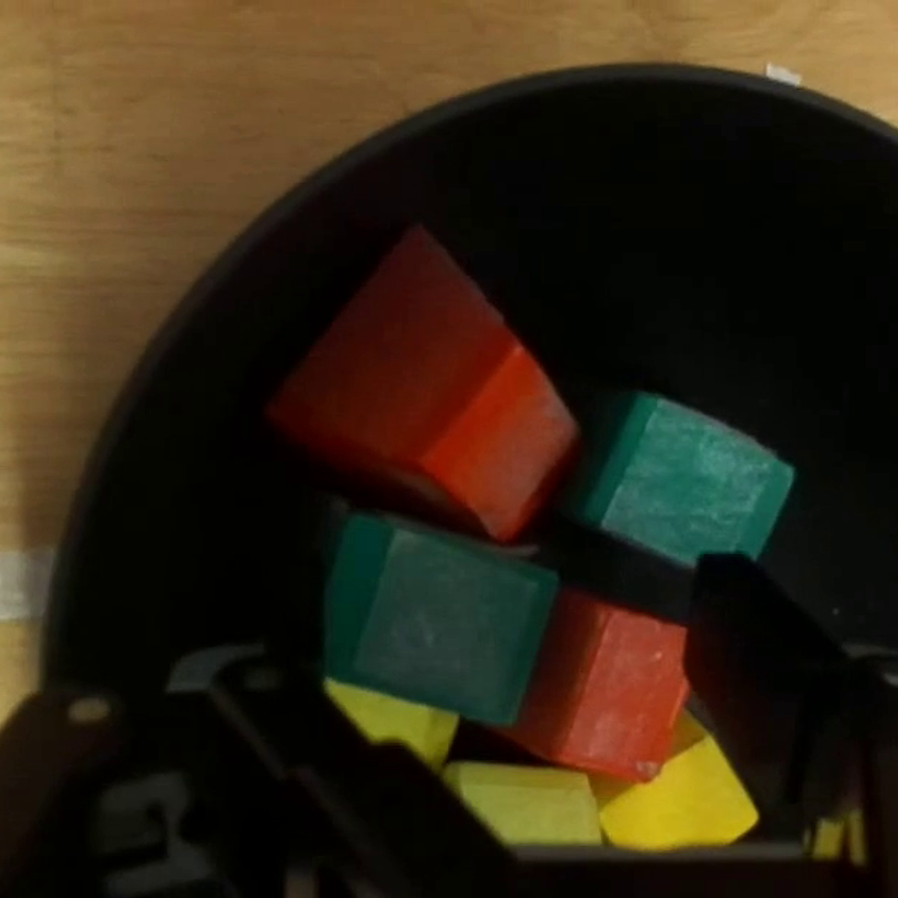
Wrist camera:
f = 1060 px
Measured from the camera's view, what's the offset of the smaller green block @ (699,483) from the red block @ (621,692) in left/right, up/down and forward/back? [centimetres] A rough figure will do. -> 1 cm to the right; 3 cm up; 0 cm forward
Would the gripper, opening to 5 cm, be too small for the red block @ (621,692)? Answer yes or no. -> no
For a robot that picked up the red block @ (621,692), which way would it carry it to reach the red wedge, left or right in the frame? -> left
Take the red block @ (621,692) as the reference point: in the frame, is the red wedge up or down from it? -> up
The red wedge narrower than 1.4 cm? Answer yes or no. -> no
